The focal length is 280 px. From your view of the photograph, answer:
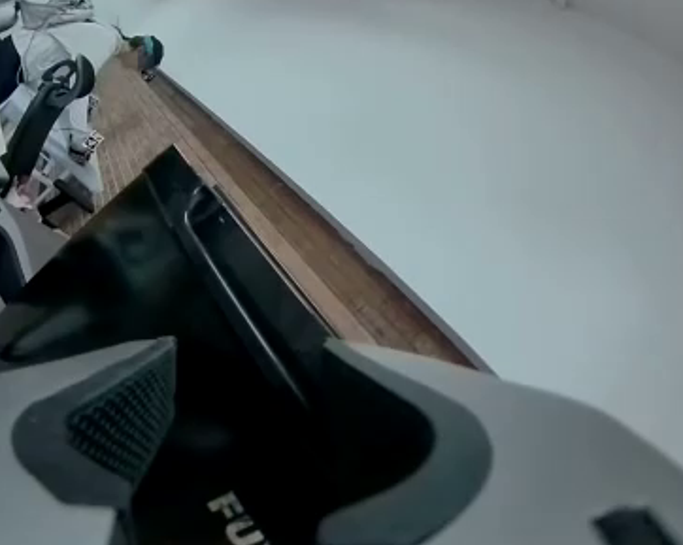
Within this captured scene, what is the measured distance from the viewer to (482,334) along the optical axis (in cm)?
69.4

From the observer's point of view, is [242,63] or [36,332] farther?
[242,63]

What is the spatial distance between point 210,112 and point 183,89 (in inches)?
17.34

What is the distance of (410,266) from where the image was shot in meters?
0.77

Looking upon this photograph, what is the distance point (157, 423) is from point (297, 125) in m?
1.11

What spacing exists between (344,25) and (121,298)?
169.7cm

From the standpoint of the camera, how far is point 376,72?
3.350ft

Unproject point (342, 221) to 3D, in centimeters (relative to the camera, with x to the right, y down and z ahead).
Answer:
(0.6, -14.5, 83.2)

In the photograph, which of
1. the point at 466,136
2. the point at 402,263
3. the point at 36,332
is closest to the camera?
the point at 36,332

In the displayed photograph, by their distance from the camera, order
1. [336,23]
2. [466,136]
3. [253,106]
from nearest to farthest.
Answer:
[466,136]
[253,106]
[336,23]

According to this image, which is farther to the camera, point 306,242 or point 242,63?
point 242,63

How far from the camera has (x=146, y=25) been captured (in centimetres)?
211.1

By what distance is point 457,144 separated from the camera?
859 mm

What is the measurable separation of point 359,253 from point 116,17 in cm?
512.2

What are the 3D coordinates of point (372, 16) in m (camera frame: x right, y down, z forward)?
(0.267, -1.306, 1.174)

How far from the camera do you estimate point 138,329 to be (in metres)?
0.11

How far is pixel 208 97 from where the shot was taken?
46.65 inches

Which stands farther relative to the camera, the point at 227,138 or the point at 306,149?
the point at 227,138

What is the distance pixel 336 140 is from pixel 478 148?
0.46 meters

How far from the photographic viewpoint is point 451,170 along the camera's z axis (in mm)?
835

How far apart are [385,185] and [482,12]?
115.4 cm

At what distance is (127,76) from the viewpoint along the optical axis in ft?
6.09

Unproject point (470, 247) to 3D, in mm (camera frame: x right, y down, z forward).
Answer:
(335, -53, 760)
